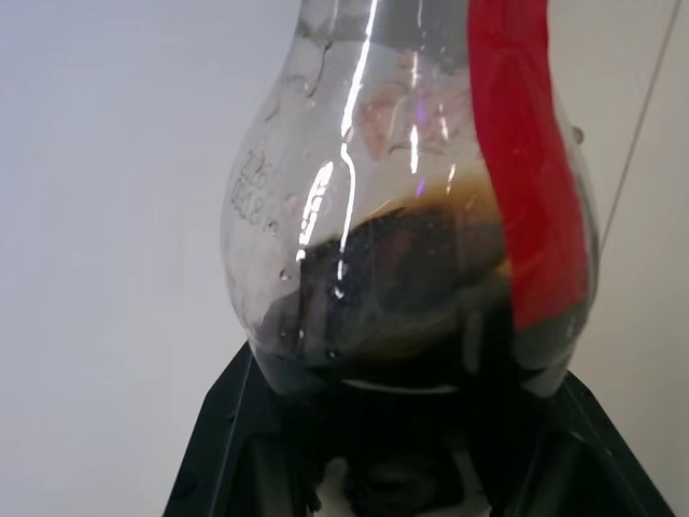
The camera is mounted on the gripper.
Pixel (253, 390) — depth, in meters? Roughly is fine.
It's 0.07 m away.
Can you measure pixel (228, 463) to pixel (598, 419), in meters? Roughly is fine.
0.06 m
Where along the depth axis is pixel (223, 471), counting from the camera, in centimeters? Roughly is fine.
6 cm.
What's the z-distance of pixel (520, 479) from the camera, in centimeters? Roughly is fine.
Looks like 7 cm.
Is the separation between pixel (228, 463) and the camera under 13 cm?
Yes
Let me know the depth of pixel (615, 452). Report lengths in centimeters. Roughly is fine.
6 cm.
